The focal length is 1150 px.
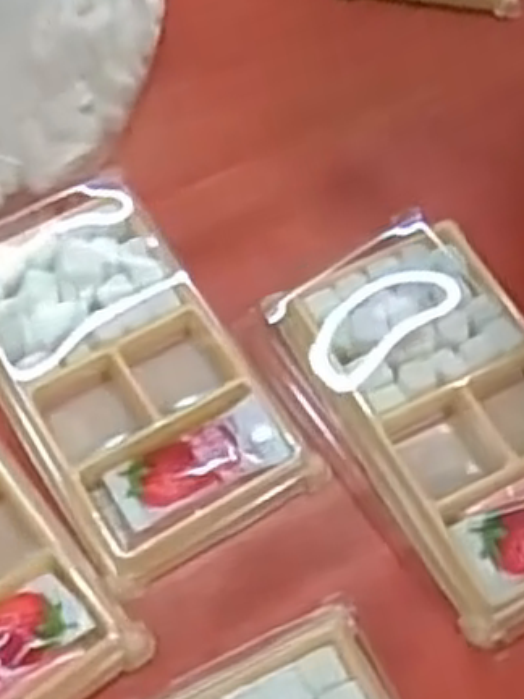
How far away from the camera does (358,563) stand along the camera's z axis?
0.357m

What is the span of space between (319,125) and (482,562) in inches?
7.30

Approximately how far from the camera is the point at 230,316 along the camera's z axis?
0.400 m

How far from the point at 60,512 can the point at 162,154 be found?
14.6 centimetres

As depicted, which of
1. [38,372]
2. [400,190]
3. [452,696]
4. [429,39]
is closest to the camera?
[452,696]

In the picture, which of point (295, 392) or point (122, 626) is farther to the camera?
point (295, 392)

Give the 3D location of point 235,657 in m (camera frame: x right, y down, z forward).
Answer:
(-0.008, 0.091, 0.341)

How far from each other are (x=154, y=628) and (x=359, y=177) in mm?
189

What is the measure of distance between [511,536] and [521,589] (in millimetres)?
16

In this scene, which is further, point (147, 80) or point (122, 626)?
point (147, 80)

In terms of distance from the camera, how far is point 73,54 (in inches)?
16.99

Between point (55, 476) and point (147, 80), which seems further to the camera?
point (147, 80)

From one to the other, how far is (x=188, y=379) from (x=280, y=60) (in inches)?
6.02

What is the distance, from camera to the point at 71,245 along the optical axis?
403 millimetres

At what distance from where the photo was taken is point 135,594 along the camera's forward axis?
13.73 inches

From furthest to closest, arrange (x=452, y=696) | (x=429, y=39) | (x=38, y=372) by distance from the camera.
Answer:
1. (x=429, y=39)
2. (x=38, y=372)
3. (x=452, y=696)

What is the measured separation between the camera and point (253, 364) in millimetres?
391

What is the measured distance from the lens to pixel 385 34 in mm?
477

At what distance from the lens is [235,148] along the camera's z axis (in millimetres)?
440

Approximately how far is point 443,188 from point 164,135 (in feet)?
0.355

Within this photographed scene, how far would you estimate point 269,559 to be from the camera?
359 mm

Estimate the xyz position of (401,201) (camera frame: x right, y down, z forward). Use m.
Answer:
(0.052, -0.056, 0.431)

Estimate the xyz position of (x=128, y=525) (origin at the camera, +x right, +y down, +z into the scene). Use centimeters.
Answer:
(-4.1, 5.4, 35.7)
